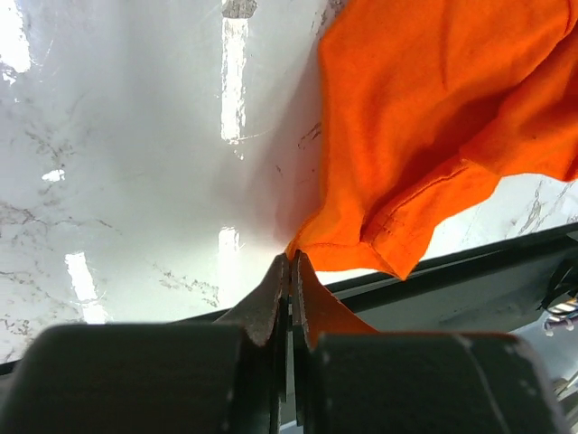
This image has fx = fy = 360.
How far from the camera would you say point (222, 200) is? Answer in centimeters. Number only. 15
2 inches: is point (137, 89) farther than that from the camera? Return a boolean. true
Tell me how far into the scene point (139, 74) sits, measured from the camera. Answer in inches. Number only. 4
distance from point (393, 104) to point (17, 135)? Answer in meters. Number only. 0.13
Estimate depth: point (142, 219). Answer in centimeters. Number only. 14
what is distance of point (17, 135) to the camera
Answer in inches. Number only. 4
